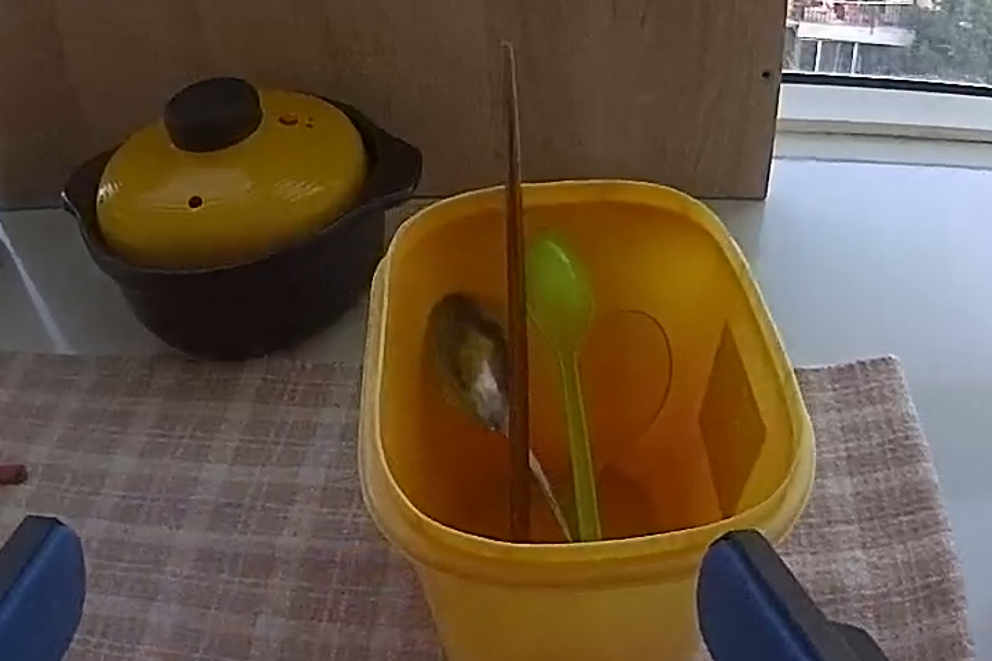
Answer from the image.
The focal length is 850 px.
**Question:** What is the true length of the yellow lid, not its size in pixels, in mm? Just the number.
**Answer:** 142

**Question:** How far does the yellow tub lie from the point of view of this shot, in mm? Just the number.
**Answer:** 283

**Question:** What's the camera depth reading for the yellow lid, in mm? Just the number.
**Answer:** 399

